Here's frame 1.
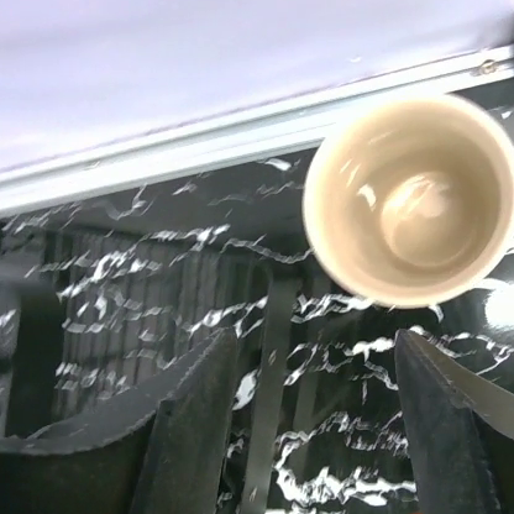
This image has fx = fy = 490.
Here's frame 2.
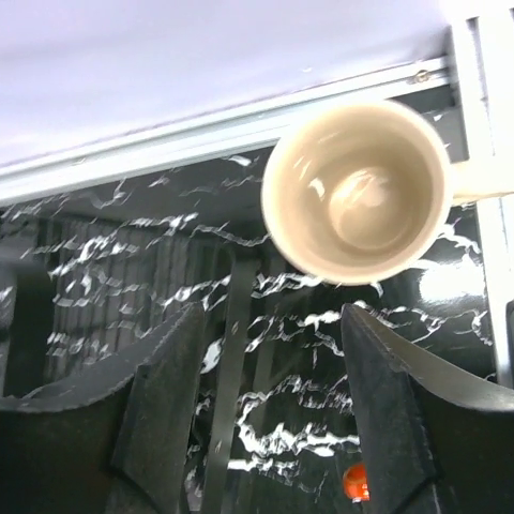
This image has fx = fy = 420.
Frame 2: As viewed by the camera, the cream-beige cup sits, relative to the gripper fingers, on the right.
